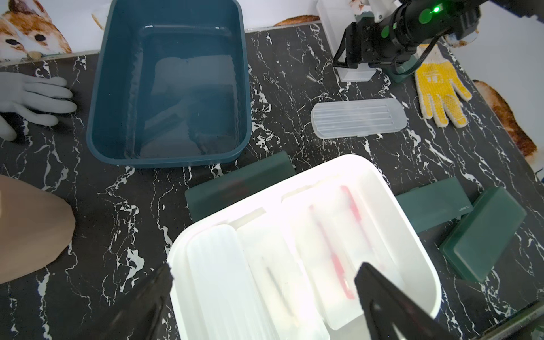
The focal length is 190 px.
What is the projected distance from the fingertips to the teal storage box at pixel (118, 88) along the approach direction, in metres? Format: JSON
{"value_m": 0.312}
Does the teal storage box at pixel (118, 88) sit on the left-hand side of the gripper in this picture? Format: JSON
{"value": true}
